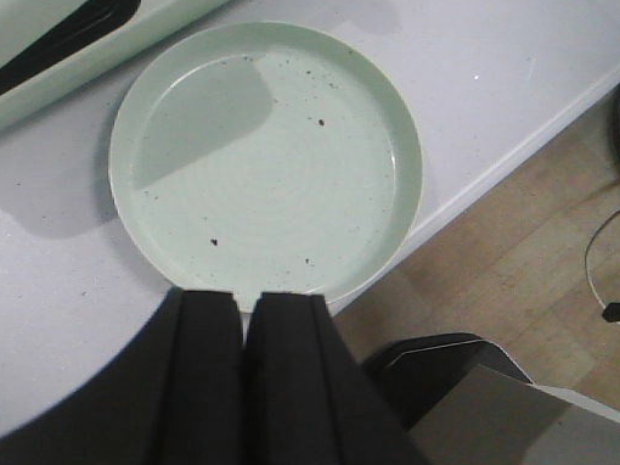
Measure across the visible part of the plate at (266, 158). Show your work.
Actual size ≈ 18.4 cm
Edges: (111, 181), (419, 149)
Size in the image = √((419 − 111)² + (181 − 149)²) = 310 px
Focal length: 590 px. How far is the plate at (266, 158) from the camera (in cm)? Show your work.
Distance from the camera = focal length × actual size / size in the image = 590 × 18.4 / 310 = 35.0 cm
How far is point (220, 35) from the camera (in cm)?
37.6
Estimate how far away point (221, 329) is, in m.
0.10
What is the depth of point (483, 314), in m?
1.16
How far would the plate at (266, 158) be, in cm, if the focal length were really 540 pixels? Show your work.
Distance from the camera = focal length × actual size / size in the image = 540 × 18.4 / 310 = 32.1 cm
